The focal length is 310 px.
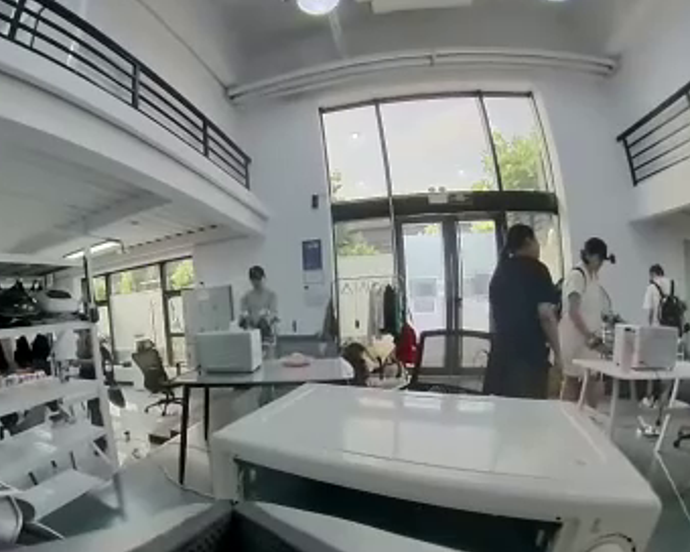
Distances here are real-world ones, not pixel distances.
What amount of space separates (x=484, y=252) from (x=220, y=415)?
451.0 cm

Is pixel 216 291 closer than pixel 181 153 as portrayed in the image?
No

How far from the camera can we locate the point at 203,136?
3.89 m

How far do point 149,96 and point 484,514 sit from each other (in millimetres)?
4170

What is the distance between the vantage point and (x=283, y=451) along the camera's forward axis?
10.54 inches

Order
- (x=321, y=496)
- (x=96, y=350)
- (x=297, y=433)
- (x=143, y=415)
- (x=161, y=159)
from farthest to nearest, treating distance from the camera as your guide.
(x=143, y=415) → (x=161, y=159) → (x=96, y=350) → (x=297, y=433) → (x=321, y=496)

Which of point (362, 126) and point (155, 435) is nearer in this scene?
point (155, 435)

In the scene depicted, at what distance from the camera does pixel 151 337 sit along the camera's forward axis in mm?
5491

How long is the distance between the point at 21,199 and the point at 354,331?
4931 millimetres

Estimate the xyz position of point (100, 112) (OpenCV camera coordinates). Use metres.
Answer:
(-1.624, -1.338, 1.767)

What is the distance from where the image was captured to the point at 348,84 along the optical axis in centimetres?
539.1

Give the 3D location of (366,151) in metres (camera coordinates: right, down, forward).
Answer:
(0.414, -2.078, 5.424)

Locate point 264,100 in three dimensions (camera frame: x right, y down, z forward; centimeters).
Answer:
(-126.6, -332.4, 557.0)

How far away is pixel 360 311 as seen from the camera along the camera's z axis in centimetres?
502.8

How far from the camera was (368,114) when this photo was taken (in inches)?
216.83

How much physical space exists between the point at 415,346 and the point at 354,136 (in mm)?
3547

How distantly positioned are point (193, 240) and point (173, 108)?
2705 mm

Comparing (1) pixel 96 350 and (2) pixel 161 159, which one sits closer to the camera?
(1) pixel 96 350

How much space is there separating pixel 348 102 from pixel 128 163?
4412 millimetres

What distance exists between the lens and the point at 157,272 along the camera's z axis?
566.4 cm

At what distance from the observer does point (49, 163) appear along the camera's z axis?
2038 mm

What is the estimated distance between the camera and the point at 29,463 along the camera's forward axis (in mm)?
917

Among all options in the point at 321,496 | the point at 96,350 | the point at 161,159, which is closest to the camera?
the point at 321,496
